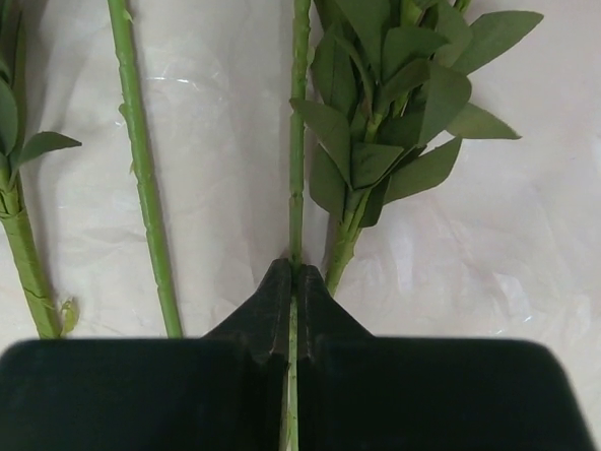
Between point (292, 216) and point (317, 120), the nearer to the camera turns out to be point (317, 120).
Point (177, 285) appears at a camera distance of 14.9 centimeters.
In camera coordinates, point (145, 226) has a depth of 14.0 centimeters.
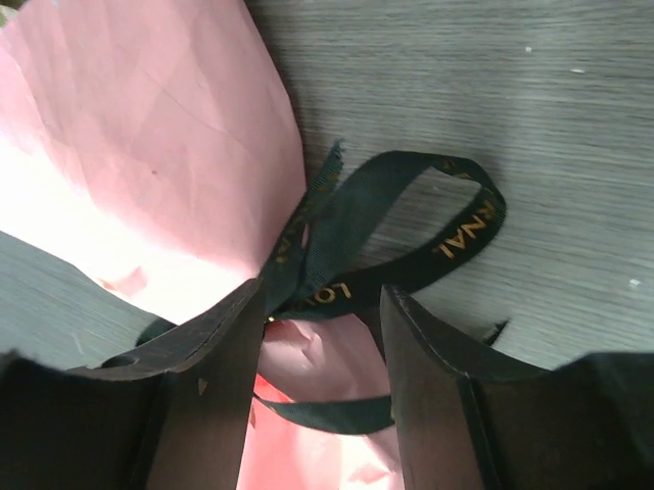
Between point (426, 230) and point (538, 185), the nearer to the camera turns out to be point (538, 185).
Point (218, 114) appears at a camera distance of 16.6 centimeters.
In camera coordinates, point (386, 18) has a depth of 19.3 centimeters.
